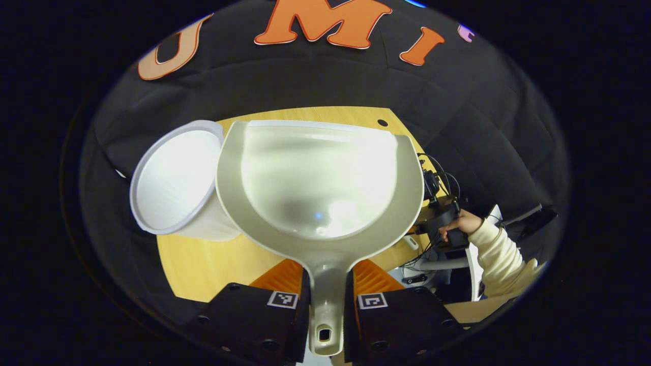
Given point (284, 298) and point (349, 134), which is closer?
point (284, 298)

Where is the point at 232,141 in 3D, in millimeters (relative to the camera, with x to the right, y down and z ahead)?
(-95, -51, 142)

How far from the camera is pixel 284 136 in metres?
0.160

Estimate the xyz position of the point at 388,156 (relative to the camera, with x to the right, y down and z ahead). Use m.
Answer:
(0.073, -0.036, 0.174)

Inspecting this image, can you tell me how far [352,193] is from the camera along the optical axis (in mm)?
168

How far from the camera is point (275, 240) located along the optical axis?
0.129 m

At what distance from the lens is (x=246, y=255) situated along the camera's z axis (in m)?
0.366

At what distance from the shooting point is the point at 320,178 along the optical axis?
16.7 cm

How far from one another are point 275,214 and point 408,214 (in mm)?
128

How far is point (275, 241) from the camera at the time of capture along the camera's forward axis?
5.05 inches

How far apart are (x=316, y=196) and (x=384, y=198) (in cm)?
7.3

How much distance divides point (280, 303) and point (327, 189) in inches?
4.99

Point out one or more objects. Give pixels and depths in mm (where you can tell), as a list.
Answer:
- worktop [213,264]: 330 mm
- dustpan [318,183]: 166 mm
- white garbage bin [173,188]

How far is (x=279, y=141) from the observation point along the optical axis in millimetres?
161

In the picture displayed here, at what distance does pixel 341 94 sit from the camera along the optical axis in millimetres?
562

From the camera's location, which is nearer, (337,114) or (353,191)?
(353,191)

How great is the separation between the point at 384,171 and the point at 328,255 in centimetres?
11.7

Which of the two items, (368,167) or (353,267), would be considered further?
(368,167)
